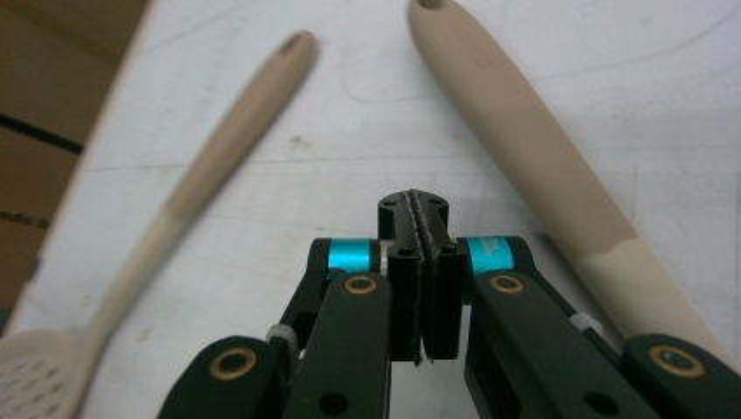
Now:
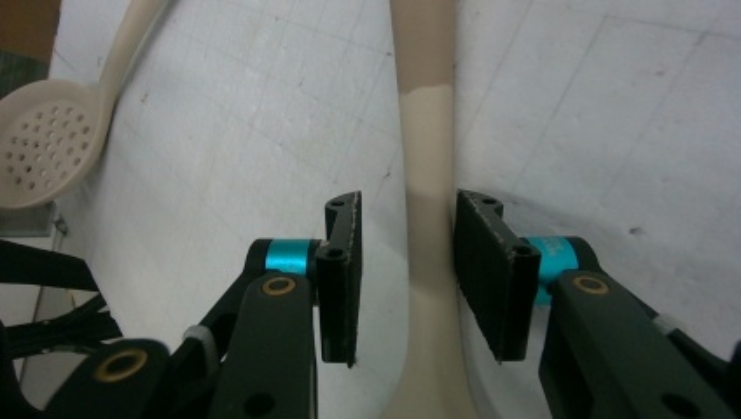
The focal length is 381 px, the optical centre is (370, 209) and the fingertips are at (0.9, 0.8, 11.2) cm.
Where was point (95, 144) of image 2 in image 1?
[71, 402]
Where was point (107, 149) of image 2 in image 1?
[83, 408]
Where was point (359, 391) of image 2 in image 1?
out of view
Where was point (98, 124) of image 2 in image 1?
[78, 376]
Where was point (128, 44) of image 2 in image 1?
[133, 278]
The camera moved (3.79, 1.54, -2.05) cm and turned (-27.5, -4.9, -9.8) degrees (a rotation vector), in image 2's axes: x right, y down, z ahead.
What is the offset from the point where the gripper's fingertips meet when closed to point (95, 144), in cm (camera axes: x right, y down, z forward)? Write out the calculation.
In image 1: (71, 402)
Lens distortion: small
Corrected for the turn = (71, 402) rotated by (27.5, 4.9, 9.8) degrees = (131, 158)
Shift in x = 131 − 95 = 36 px
Pixels from centre = 131 − 370 = -239 px
Depth = (focal length × move right − pixels from centre × move ahead) / shift = (381 × 3.79 − (-239) × (-2.05)) / 36 = (1443.99 − 489.95) / 36 = 954.04 / 36 = 26.5 cm
Right of the camera ≈ -19.4 cm
Down from the camera ≈ -4.6 cm
Offset = (right, down, depth) − fingertips = (-19.4, -4.6, 26.5) − (0.9, 0.8, 11.2) = (-20.3, -5.4, 15.3) cm
Between the fingers? no
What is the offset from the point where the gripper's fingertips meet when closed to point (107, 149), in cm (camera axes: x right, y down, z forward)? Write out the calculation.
In image 1: (83, 408)
Lens distortion: small
Corrected for the turn = (83, 408) rotated by (27.5, 4.9, 9.8) degrees = (142, 165)
Shift in x = 142 − 107 = 35 px
Pixels from centre = 142 − 370 = -228 px
Depth = (focal length × move right − pixels from centre × move ahead) / shift = (381 × 3.79 − (-228) × (-2.05)) / 35 = (1443.99 − 467.4) / 35 = 976.59 / 35 = 27.9 cm
Right of the camera ≈ -19.5 cm
Down from the camera ≈ -4.4 cm
Offset = (right, down, depth) − fingertips = (-19.5, -4.4, 27.9) − (0.9, 0.8, 11.2) = (-20.4, -5.2, 16.7) cm
Between the fingers? no
